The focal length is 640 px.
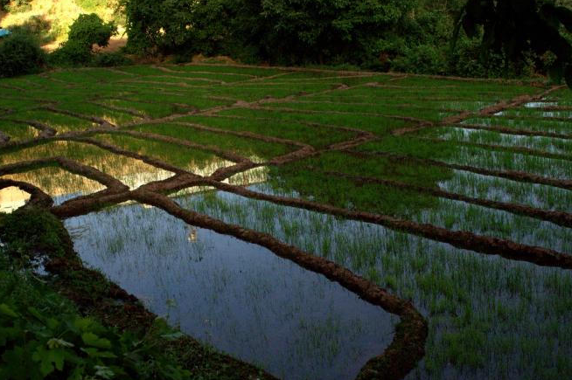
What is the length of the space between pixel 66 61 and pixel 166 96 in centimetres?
1298

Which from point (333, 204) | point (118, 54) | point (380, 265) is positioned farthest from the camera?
point (118, 54)

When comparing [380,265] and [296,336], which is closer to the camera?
[296,336]

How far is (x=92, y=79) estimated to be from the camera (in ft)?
78.8

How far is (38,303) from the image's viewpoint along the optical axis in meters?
3.30

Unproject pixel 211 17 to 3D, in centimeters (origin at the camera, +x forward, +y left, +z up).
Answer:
(2638, 307, 711)

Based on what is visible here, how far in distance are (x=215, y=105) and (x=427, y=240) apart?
10466 mm

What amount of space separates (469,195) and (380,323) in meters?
3.54

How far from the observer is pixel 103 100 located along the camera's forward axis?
60.0 feet

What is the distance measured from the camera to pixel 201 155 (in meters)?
11.3

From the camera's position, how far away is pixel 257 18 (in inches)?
919

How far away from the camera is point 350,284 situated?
18.8 feet

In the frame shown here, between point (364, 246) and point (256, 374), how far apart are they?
2564 mm

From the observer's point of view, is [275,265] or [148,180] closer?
[275,265]

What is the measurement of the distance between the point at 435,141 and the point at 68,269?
6.79 m

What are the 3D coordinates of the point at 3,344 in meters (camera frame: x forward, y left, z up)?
(1.73, 0.76, -0.42)

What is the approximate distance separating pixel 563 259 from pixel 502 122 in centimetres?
644

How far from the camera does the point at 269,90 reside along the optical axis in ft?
59.4

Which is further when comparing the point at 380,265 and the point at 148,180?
the point at 148,180

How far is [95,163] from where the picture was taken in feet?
36.6

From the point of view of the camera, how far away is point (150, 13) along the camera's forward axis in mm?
27443

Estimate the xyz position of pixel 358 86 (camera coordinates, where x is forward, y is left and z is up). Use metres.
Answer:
(18.21, -2.05, 2.96)

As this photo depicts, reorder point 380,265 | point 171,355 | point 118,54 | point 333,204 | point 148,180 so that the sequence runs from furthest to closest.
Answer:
1. point 118,54
2. point 148,180
3. point 333,204
4. point 380,265
5. point 171,355
